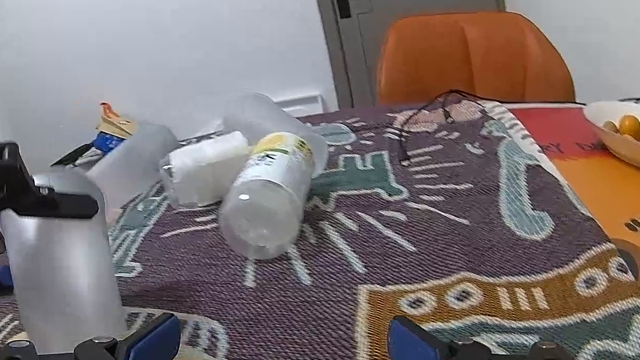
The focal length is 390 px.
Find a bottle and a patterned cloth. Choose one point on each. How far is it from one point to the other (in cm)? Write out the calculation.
Bottle: at (259, 217), depth ≈ 28.2 cm
Patterned cloth: at (464, 238), depth ≈ 25.9 cm
Offset across the image ≈ 15.0 cm
Depth offset = 28.2 − 25.9 = 2.3 cm
Total distance = √(offset across the image² + depth offset²) = √(15.0² + 2.3²) = 15.2 cm
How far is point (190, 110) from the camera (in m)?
1.913
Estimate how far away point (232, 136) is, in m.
0.401
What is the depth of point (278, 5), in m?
1.569
